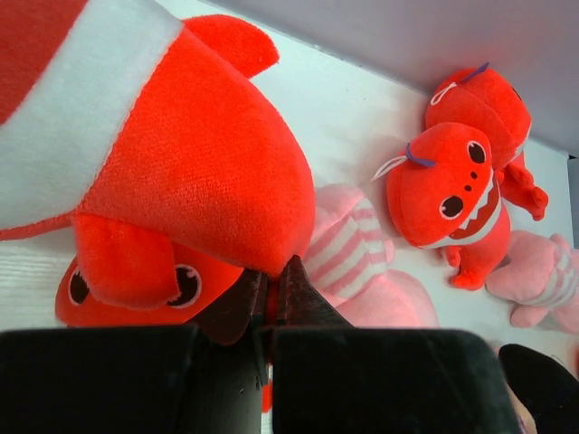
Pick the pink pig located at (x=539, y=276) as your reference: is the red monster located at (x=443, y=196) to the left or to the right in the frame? left
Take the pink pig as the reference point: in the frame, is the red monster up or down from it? up
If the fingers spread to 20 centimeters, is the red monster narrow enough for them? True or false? true
